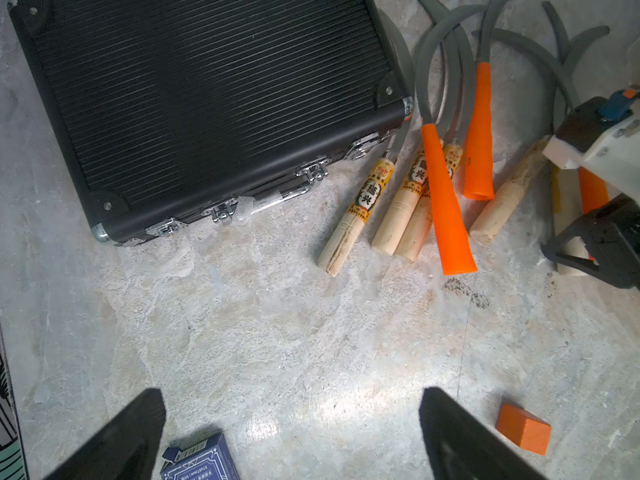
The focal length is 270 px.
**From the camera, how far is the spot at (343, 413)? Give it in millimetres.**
Somewhere near 289 millimetres.

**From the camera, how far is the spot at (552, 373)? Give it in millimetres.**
Somewhere near 333 millimetres.

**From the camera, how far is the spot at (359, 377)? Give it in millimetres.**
Somewhere near 294 millimetres.

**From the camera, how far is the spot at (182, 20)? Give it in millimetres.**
Somewhere near 220 millimetres.

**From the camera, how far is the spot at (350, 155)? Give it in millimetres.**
Somewhere near 266 millimetres.

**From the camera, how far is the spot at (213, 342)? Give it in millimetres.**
Somewhere near 269 millimetres.

